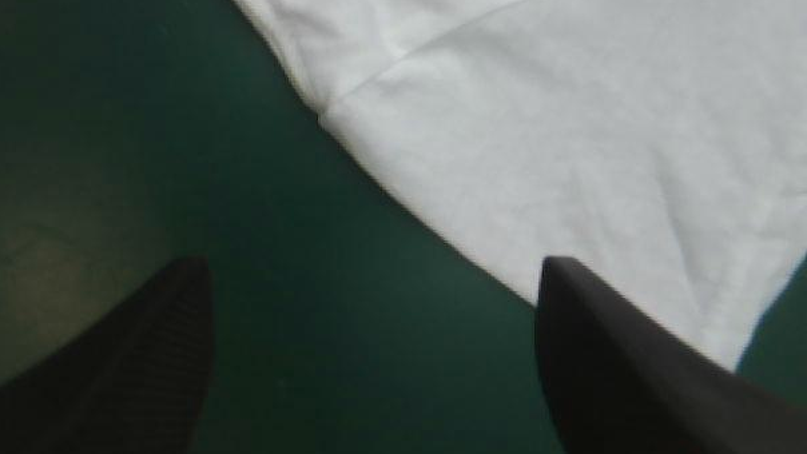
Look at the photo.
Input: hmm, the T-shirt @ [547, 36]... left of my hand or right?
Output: To line up with the T-shirt @ [547, 36], the gripper must shift right.
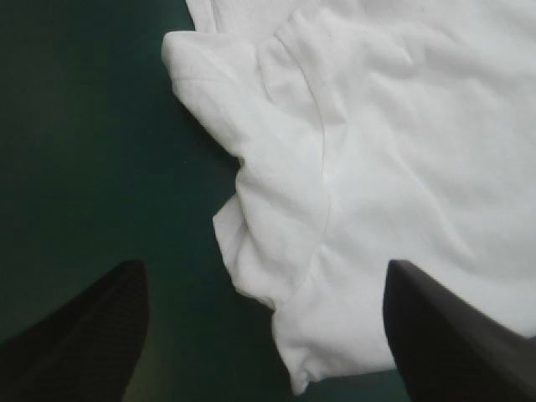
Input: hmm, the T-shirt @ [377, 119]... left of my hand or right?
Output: To line up with the T-shirt @ [377, 119], the gripper must shift right.
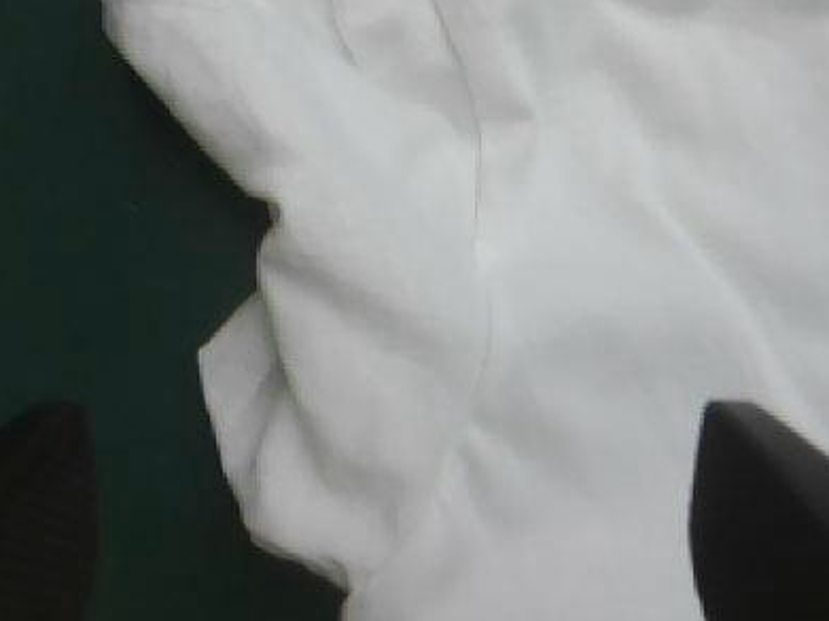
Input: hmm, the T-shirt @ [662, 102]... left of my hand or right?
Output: To line up with the T-shirt @ [662, 102], the gripper must shift right.
